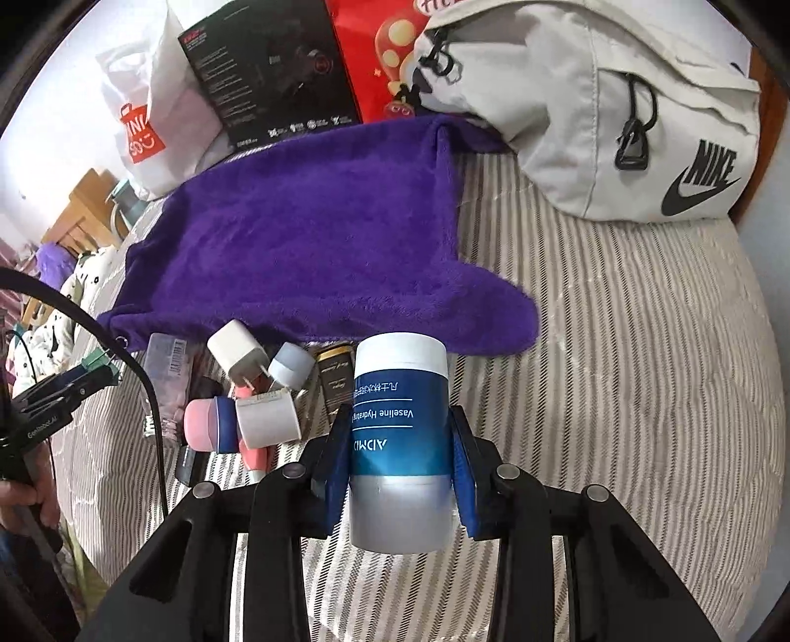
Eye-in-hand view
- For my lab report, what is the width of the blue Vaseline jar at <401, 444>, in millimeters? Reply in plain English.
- About 33 millimeters.
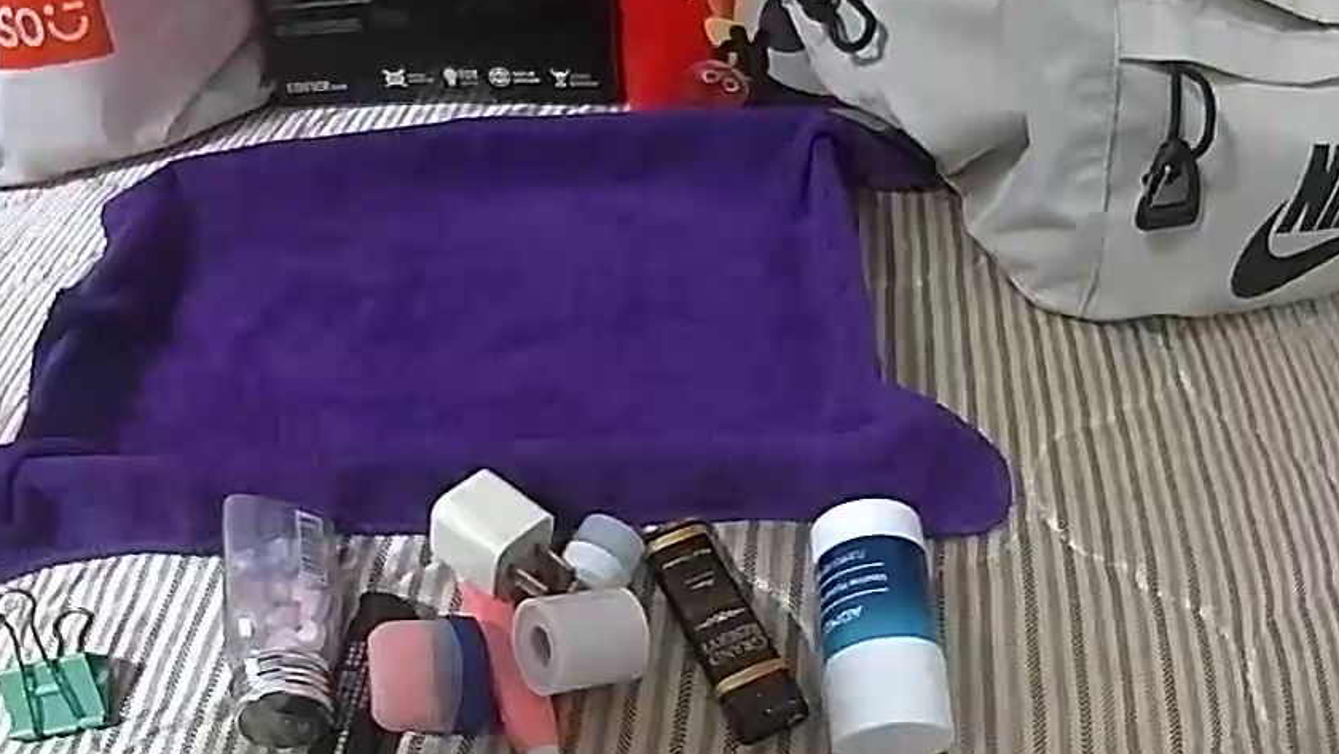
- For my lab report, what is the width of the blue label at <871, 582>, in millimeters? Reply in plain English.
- About 32 millimeters.
